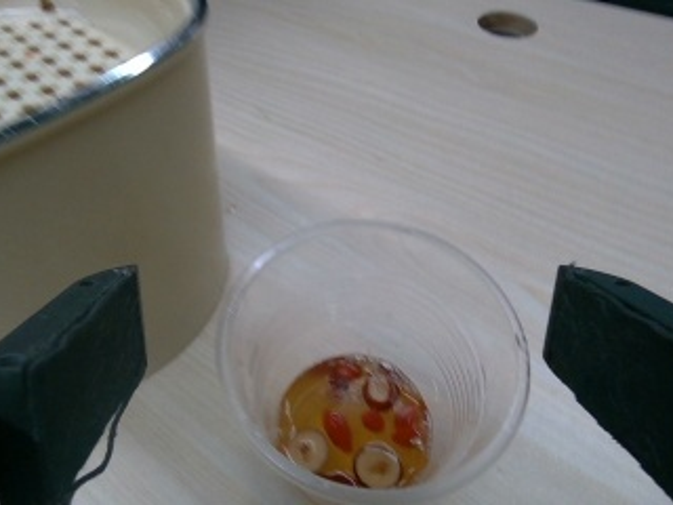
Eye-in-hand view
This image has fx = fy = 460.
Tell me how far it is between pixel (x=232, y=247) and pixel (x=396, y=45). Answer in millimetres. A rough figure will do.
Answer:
241 mm.
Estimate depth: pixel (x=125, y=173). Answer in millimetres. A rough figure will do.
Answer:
127 mm.
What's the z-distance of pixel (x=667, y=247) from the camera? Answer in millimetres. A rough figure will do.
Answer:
253 mm.
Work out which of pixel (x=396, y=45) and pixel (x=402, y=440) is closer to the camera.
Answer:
Pixel (x=402, y=440).
